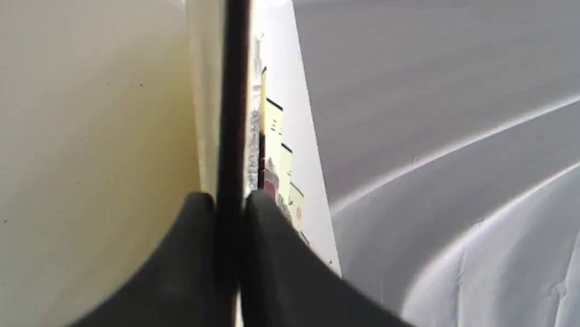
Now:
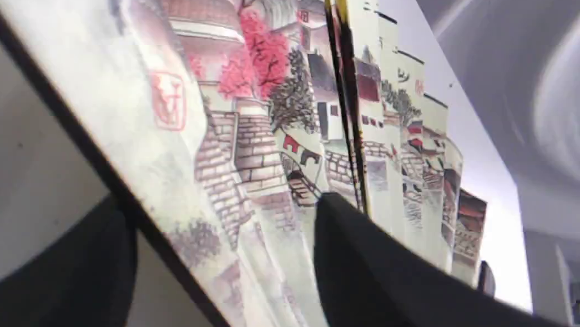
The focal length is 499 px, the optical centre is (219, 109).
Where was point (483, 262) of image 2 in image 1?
out of view
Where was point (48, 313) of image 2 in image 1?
on the gripper
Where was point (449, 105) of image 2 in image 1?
hidden
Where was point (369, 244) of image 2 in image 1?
on the gripper
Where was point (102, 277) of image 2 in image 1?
on the gripper
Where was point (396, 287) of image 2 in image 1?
on the gripper
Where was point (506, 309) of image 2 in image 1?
on the gripper
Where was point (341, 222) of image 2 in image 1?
on the gripper
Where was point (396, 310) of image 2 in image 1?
on the gripper
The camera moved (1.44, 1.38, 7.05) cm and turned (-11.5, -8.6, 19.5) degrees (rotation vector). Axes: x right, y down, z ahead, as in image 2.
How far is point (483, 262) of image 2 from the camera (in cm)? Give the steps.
In image 1: out of view, so can't triangulate
Estimated depth ≈ 47.4 cm
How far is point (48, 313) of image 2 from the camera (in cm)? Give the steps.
In image 1: it moves with the camera, so can't triangulate
Estimated depth ≈ 6.7 cm
